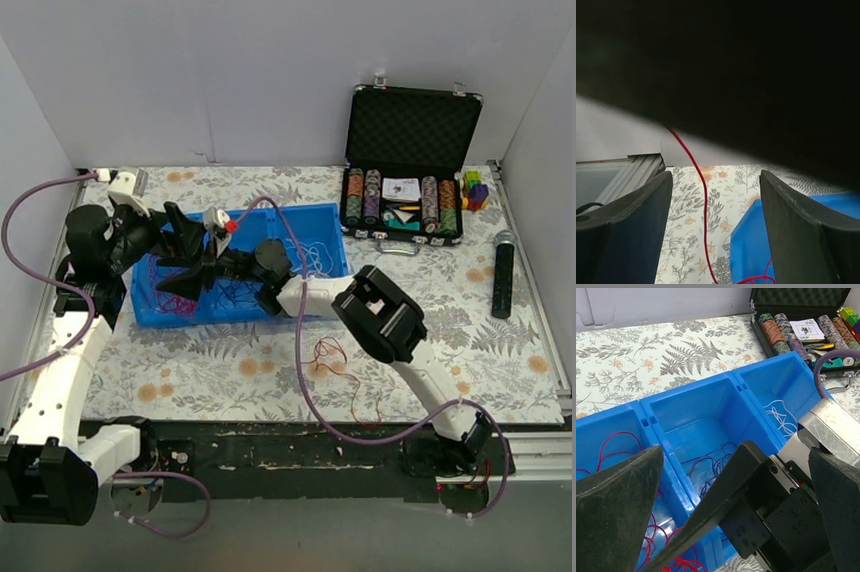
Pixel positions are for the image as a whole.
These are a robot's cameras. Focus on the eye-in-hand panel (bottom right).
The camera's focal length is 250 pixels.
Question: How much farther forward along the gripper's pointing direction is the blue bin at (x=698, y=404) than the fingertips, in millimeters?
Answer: 209mm forward.

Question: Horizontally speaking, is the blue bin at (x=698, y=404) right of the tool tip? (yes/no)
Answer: No.

